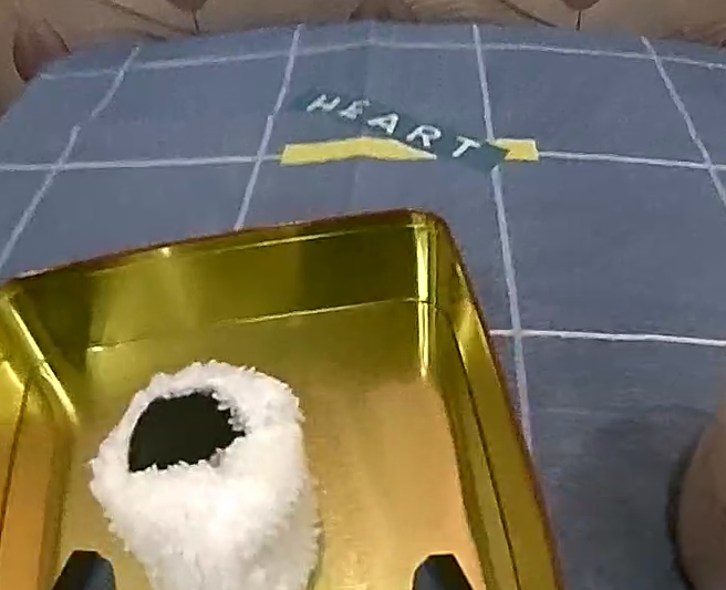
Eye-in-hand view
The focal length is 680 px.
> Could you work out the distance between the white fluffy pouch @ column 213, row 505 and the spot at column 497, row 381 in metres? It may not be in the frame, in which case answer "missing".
The spot at column 497, row 381 lies at a distance from the white fluffy pouch @ column 213, row 505 of about 0.09 metres.
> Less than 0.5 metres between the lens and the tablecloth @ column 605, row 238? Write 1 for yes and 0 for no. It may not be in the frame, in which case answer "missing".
1
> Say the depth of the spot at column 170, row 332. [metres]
Judging by eye, the spot at column 170, row 332 is 0.27 metres from the camera.
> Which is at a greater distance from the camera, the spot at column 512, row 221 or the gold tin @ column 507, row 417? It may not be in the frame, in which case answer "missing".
Comparing the gold tin @ column 507, row 417 and the spot at column 512, row 221, the more distant object is the spot at column 512, row 221.
